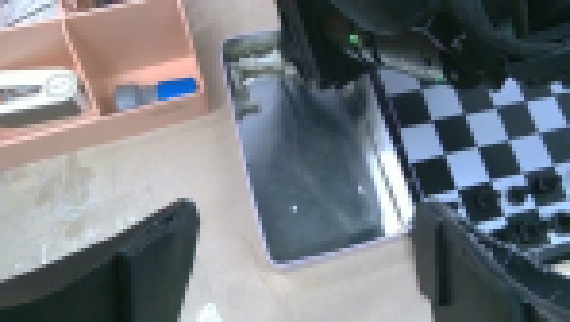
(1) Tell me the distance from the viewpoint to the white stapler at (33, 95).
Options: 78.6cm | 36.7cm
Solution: 36.7cm
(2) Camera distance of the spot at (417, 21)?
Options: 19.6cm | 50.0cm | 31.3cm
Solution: 19.6cm
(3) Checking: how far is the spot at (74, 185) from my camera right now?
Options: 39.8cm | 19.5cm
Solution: 39.8cm
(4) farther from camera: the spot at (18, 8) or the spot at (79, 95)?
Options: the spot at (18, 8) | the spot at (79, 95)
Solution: the spot at (18, 8)
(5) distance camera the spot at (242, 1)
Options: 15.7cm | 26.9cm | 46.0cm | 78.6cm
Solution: 46.0cm
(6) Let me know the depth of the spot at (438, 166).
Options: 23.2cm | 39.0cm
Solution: 39.0cm
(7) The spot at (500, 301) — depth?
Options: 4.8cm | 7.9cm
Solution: 7.9cm
